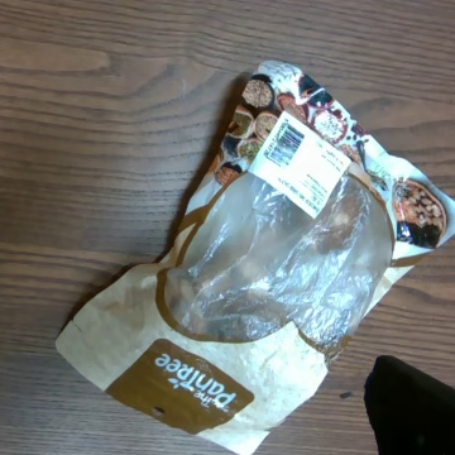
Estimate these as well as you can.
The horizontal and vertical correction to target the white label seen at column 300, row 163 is seventy millimetres to the right and eight millimetres up.
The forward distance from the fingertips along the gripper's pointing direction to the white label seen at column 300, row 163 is one hundred thirty-nine millimetres.
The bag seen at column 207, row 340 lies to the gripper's right.
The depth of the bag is two hundred twenty-two millimetres.
